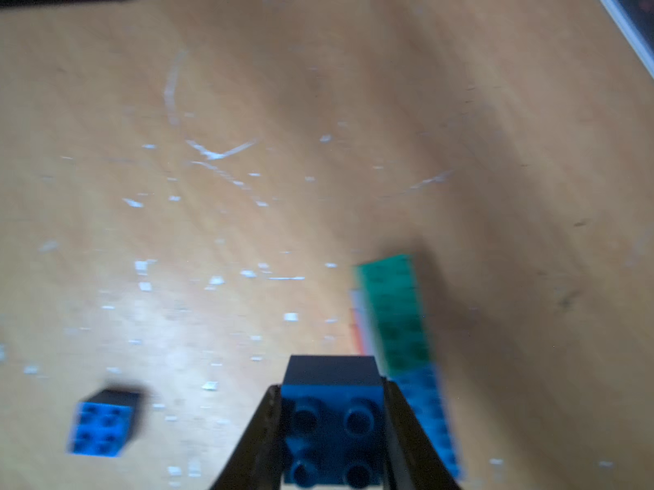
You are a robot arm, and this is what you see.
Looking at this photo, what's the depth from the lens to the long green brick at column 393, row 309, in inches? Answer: approx. 6.6 in
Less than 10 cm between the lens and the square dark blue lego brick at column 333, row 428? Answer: yes
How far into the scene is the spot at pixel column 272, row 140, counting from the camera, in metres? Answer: approx. 0.240 m
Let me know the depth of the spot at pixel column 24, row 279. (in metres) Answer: approx. 0.202 m
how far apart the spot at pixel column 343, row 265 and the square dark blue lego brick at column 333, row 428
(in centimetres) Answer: approx. 16.6 cm
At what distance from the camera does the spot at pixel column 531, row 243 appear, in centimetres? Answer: approx. 26.9 cm
